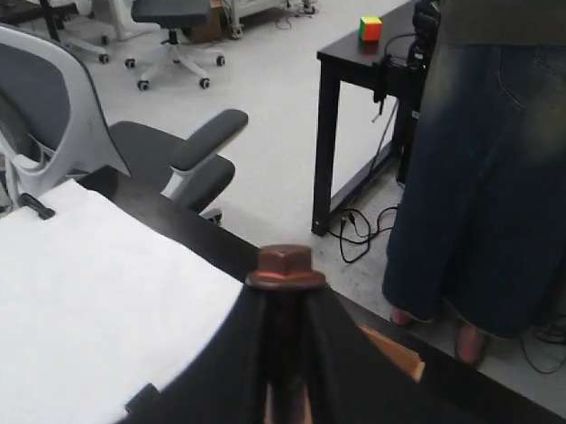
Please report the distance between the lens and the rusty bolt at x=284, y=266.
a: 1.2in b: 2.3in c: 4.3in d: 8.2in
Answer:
c: 4.3in
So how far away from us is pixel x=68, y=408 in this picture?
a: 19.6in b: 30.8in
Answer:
a: 19.6in
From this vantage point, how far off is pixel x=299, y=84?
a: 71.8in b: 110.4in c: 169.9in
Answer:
b: 110.4in
